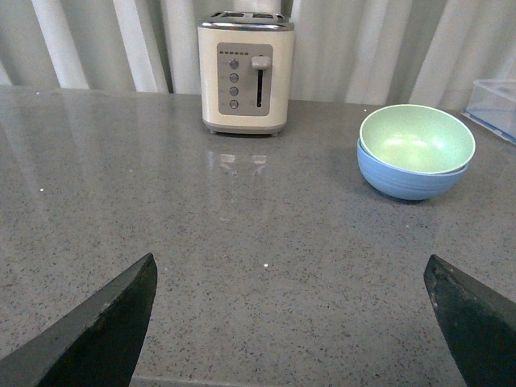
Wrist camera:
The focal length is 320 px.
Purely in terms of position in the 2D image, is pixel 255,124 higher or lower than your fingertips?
higher
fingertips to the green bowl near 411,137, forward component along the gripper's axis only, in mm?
362 mm
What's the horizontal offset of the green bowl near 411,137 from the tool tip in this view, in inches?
right by 8.3 in
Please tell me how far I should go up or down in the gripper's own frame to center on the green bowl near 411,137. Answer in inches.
down by 3.3 in
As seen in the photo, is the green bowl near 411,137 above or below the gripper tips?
above
